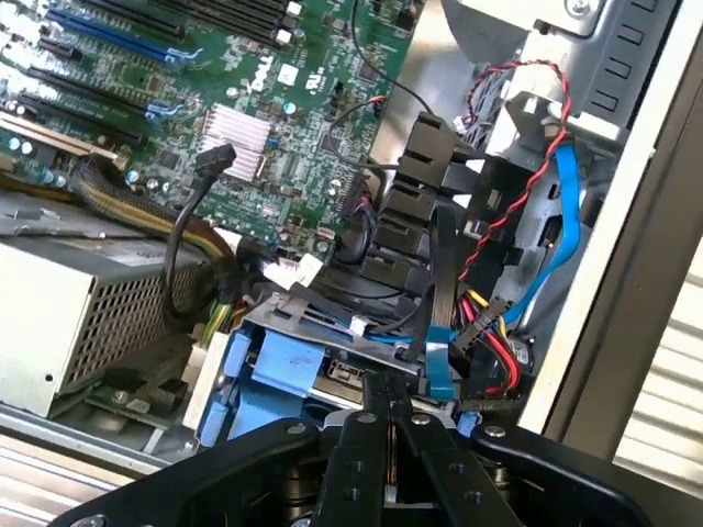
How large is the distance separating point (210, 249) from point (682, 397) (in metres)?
0.395

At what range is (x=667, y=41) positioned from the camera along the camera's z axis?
17.0cm

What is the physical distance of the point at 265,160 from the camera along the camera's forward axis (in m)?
0.314

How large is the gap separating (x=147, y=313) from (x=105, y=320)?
0.159 ft

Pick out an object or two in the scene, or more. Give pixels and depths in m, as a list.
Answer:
- disk (280, 368): 0.186 m

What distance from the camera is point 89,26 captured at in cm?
30.8

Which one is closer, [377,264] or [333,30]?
[377,264]

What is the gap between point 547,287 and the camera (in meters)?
0.202

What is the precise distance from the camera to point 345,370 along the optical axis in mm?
195

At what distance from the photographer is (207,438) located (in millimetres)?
182

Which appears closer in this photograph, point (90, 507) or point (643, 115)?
point (90, 507)

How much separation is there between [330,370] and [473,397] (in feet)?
0.206

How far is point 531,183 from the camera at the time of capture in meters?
0.183

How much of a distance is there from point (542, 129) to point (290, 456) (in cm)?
18.4

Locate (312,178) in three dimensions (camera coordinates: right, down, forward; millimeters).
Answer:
(-29, -67, 320)

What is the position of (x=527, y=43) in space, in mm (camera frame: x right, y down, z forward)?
(98, -125, 238)

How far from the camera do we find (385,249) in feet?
0.826

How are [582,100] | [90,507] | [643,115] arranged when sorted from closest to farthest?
[90,507] < [643,115] < [582,100]
